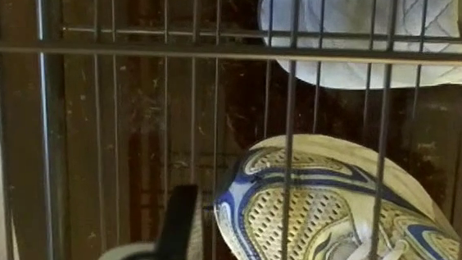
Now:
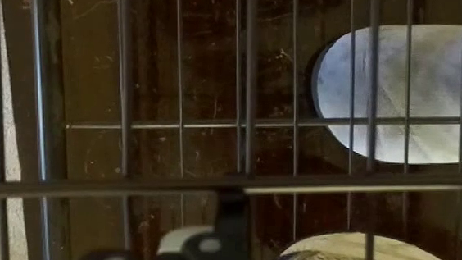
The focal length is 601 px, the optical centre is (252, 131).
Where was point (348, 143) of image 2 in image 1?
[290, 70]
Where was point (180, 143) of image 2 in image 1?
[139, 71]
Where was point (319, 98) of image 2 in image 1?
[262, 27]
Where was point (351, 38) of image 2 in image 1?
out of view
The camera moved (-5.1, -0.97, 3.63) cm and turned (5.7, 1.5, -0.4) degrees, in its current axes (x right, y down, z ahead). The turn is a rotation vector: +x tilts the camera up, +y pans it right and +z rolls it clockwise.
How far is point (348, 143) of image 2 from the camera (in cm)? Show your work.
Same point in image 1: (290, 70)
Lens distortion: small
With the camera's turn undone = (290, 70) rotated by (-5.7, -1.5, 0.4) degrees = (274, 130)
Disparity in x = 274 - 348 = -74 px
Pixels from centre = 274 - 252 = 22 px
Depth = (focal length * move right - pixels from centre * move ahead) / disparity = (601 * (-5.1) - 22 * 3.63) / (-74) = (-3065.1 - 79.86) / (-74) = -3144.96 / (-74) = 42.5 cm
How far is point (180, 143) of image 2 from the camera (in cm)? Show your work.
Same point in image 1: (139, 71)
Lens distortion: small
With the camera's turn undone = (139, 71) rotated by (-5.7, -1.5, 0.4) degrees = (123, 130)
Disparity in x = 123 - 180 = -57 px
Pixels from centre = 123 - 252 = -129 px
Depth = (focal length * move right - pixels from centre * move ahead) / disparity = (601 * (-5.1) - (-129) * 3.63) / (-57) = (-3065.1 - (-468.27)) / (-57) = -2596.83 / (-57) = 45.6 cm
